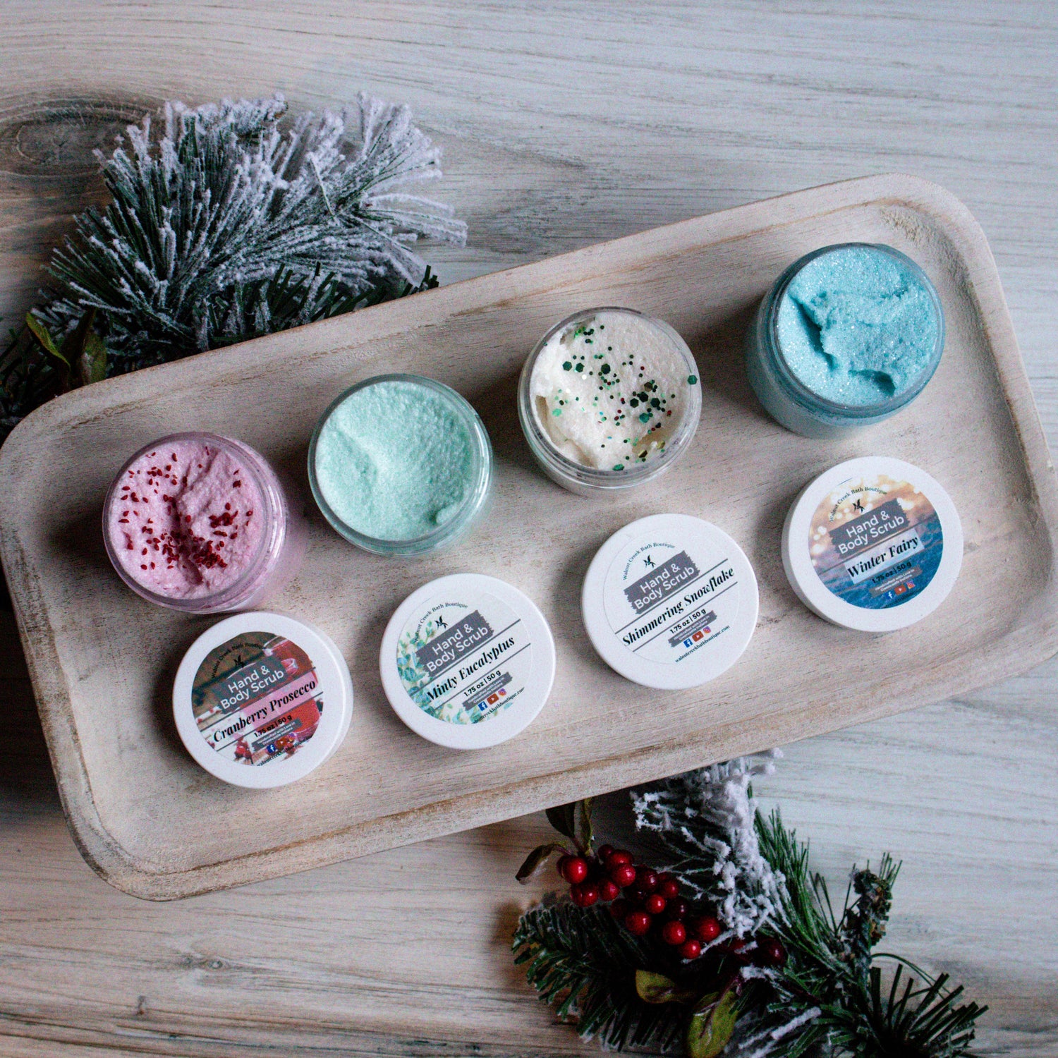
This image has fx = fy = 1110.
> Can you estimate how far the glass jar at pixel (202, 525) is from the point at (285, 16)? [centimeters] Roughly is fine.
about 22 centimeters
> Find the distance between the white scrub jar at pixel (609, 399) and the camera. [centimeters] Roughly is fine.
about 36 centimeters
> How far away from the viewer does the glass jar at pixel (202, 525) sit? [centimeters] Roughly is fine.
about 35 centimeters
> Find the distance between the jar rim at pixel (456, 518) and the camera. [centimeters] Roughly is fine.
about 36 centimeters
